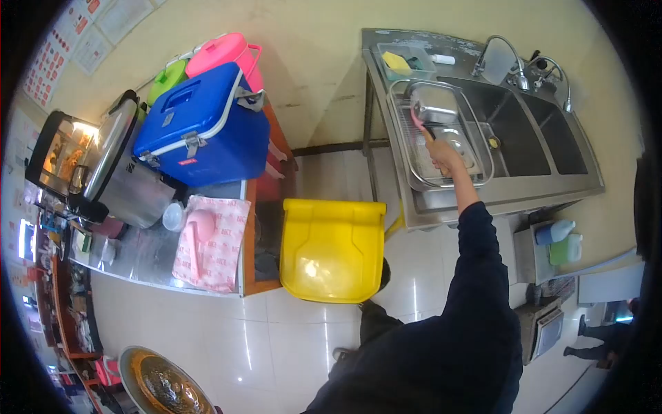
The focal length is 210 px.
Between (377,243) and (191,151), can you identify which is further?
(377,243)

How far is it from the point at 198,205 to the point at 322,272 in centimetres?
48.6

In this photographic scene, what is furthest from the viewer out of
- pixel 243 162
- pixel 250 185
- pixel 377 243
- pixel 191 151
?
pixel 377 243

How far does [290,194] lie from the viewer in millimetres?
1345

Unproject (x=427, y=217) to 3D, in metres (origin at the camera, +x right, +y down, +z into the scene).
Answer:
(0.255, 0.031, 0.493)

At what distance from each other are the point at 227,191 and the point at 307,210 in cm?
31.8

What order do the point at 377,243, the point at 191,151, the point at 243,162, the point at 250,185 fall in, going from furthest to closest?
the point at 377,243
the point at 250,185
the point at 243,162
the point at 191,151

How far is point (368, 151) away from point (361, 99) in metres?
0.380

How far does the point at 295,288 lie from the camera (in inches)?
29.55

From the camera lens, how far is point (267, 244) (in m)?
1.233

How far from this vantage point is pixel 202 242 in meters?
0.556

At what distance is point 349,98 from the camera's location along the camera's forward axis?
101.8cm

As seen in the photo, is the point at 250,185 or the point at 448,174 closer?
the point at 448,174

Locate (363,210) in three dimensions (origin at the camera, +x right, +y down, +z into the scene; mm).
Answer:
(141, 18, 804)

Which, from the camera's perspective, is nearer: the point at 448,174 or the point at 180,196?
the point at 448,174

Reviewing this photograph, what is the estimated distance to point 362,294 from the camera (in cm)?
72.1

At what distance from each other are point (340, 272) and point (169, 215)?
628mm

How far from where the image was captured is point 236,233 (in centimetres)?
54.6

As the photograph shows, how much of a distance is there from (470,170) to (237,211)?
2.197 ft

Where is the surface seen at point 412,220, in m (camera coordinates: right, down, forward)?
(0.209, 0.037, 0.487)

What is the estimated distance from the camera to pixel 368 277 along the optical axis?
0.721 m

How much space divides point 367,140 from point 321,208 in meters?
0.683

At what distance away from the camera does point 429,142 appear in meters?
0.454
